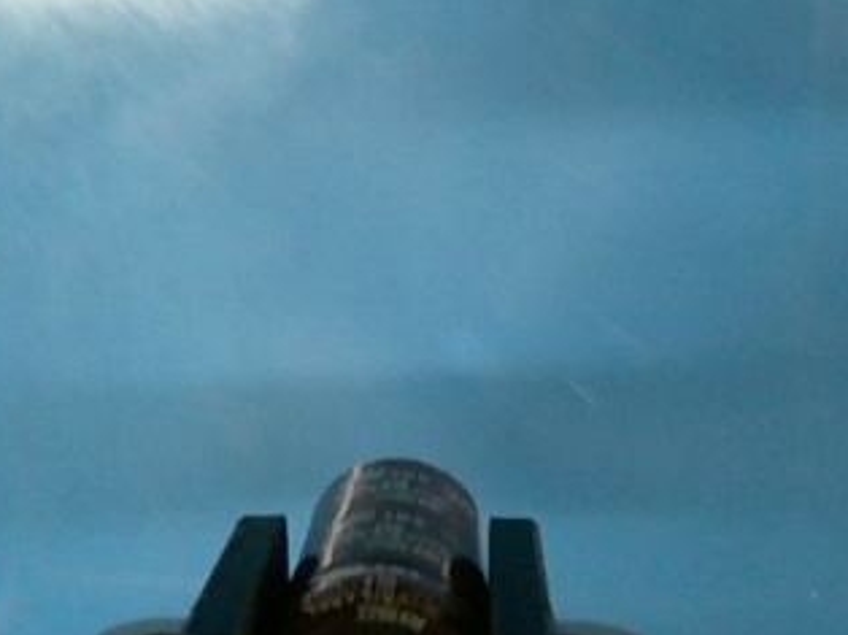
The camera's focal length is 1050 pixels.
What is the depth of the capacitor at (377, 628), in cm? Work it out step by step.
Physical span ≈ 2.5 cm
Edge pixels: (282, 628), (487, 628)
Apparent span = 487 - 282 = 205 px
Depth = focal length * physical span / apparent span = 1050 * 2.5 / 205 = 12.8 cm
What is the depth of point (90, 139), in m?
0.209
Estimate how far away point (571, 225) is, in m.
0.212
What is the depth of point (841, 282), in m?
0.214
